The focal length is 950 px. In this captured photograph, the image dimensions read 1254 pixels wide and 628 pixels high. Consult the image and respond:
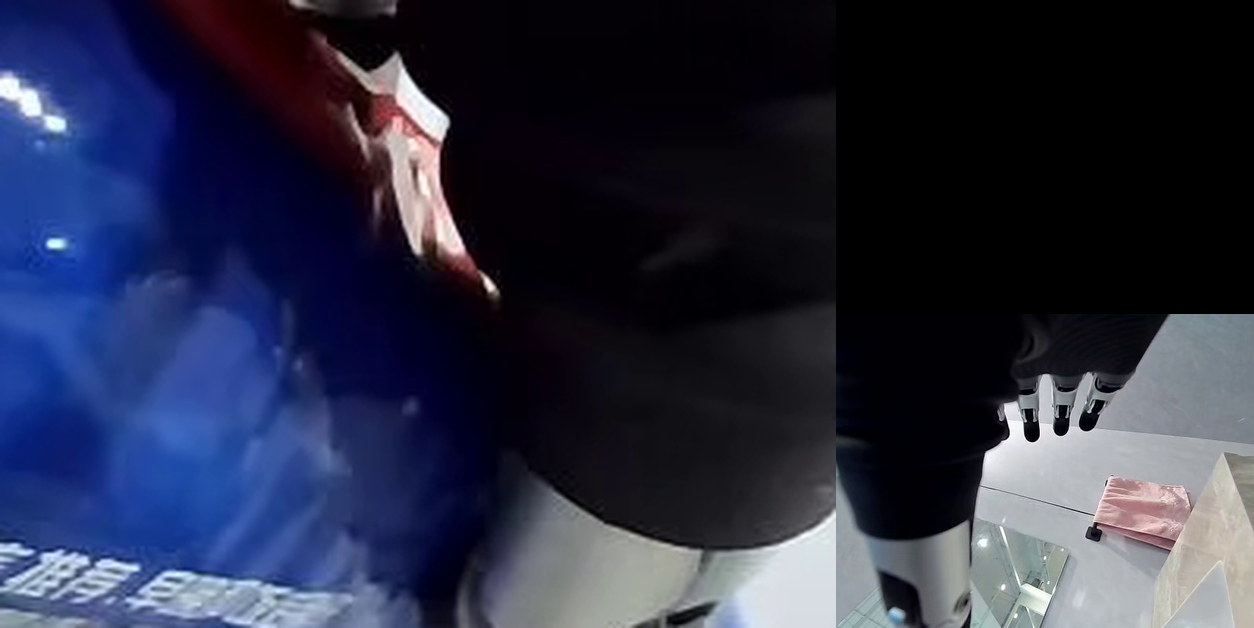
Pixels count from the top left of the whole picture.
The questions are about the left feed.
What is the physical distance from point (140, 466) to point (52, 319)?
0.57 inches

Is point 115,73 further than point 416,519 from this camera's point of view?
No

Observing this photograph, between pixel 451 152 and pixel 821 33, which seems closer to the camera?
pixel 821 33

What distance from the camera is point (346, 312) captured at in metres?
0.080

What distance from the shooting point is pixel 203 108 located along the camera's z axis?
66mm

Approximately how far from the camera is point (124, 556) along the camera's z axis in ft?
0.235

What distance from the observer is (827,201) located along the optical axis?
5.7 centimetres

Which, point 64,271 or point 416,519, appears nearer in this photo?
point 64,271

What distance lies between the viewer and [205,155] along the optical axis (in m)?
0.067

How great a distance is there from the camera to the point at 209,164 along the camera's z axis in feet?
0.220

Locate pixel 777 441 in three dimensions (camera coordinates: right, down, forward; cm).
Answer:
(2.6, 1.0, 7.6)

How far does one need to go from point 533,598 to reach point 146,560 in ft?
0.137

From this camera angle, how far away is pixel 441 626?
109 mm

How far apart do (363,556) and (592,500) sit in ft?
0.074

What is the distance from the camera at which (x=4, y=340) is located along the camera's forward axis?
0.189ft

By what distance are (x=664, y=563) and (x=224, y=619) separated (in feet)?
0.133

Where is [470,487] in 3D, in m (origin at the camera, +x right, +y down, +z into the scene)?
(0.005, 0.018, 0.099)

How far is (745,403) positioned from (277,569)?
41 mm

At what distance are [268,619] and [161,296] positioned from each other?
1.50 inches

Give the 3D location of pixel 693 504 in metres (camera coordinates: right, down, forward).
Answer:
(0.022, 0.016, 0.083)

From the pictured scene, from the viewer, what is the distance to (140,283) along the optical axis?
2.53 inches
